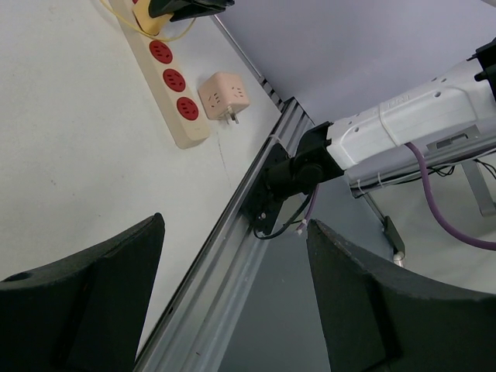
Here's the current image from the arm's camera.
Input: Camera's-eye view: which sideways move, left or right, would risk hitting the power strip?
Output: left
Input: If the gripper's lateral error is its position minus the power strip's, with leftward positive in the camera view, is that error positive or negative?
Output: negative
